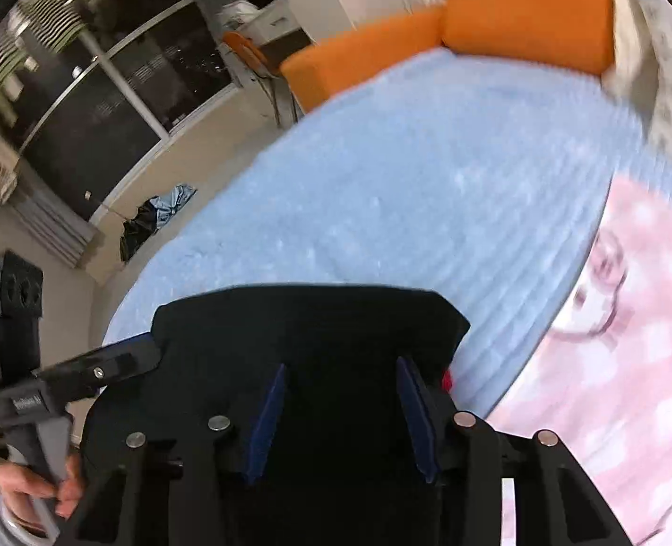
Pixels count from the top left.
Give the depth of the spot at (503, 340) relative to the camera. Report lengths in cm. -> 19.7 cm
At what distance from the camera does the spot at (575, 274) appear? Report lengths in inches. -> 7.7 in
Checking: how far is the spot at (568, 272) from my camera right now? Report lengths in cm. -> 19.9 cm
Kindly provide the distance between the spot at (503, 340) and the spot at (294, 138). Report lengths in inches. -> 18.4 in
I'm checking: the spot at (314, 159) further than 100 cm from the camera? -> no
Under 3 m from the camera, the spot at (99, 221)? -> yes
